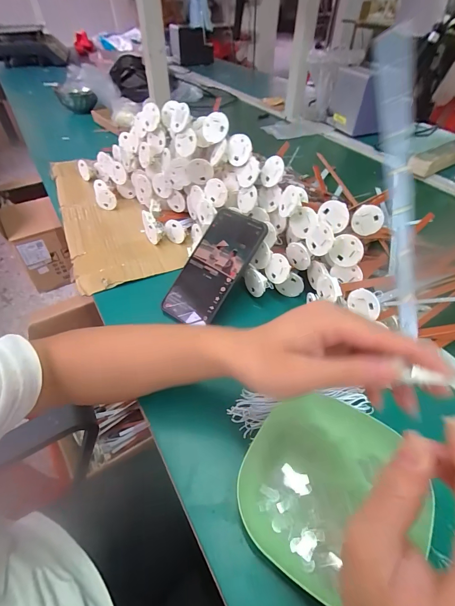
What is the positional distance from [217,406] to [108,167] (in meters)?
0.500

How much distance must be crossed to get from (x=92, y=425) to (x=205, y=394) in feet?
0.818

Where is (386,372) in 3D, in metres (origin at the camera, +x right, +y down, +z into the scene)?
(0.095, 0.041, 0.183)

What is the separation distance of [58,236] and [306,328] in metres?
1.259

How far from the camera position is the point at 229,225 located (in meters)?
0.404

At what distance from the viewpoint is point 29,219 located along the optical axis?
4.177ft

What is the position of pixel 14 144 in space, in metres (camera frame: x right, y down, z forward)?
(-1.367, -1.014, 1.966)

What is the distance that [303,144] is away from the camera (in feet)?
2.879

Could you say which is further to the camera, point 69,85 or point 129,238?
point 69,85

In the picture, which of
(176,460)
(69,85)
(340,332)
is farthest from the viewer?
(69,85)

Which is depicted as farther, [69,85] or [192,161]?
[69,85]

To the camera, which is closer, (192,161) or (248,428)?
(248,428)

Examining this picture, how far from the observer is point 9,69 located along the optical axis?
1.177 metres

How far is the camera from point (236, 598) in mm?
226

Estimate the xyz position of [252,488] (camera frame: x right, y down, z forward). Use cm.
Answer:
(2.2, 16.2, 26.8)

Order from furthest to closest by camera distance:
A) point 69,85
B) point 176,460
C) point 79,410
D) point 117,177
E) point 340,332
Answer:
point 69,85, point 117,177, point 79,410, point 176,460, point 340,332

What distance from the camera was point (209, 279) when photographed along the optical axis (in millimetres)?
395

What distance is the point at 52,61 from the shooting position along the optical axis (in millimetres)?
1178

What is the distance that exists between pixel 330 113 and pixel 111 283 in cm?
82.2

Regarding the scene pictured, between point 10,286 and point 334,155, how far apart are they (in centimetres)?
139.3

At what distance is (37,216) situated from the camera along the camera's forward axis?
1.267 metres

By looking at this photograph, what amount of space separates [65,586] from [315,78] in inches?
45.02

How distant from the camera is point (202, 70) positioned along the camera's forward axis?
1476mm
